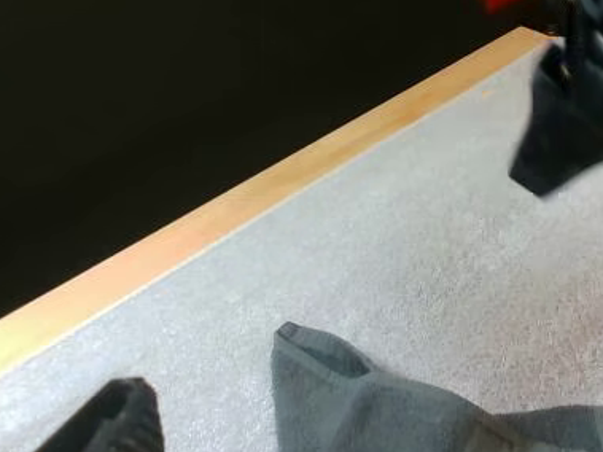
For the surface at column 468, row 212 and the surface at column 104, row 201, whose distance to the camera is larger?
the surface at column 104, row 201
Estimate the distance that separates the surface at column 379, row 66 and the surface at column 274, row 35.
approximately 7.7 inches
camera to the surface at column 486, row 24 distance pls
approximately 58.3 inches
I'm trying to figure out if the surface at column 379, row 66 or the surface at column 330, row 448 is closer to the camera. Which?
the surface at column 330, row 448
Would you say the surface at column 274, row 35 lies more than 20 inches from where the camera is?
yes
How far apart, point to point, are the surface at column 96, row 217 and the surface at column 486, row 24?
approximately 26.7 inches
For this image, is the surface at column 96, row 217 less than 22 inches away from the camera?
no
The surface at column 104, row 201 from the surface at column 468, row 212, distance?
approximately 22.8 inches
